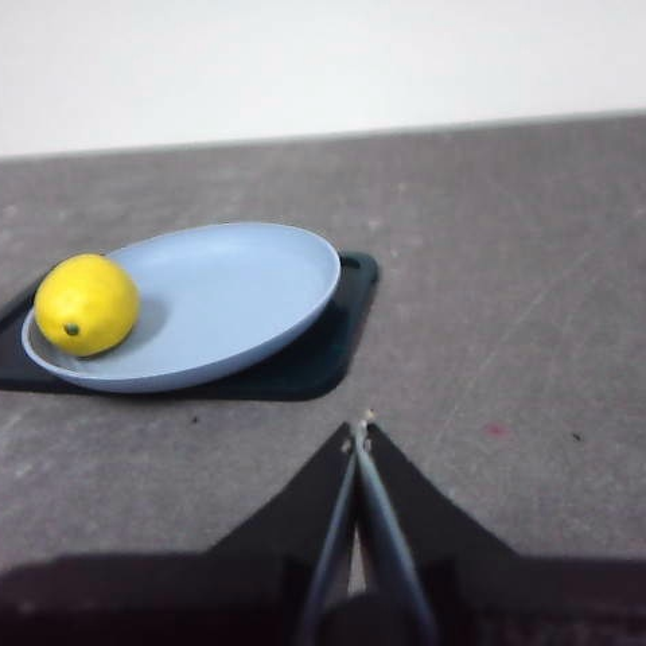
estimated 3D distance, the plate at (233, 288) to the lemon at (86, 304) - 10.4 cm
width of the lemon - 6.1 cm
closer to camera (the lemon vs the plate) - The lemon
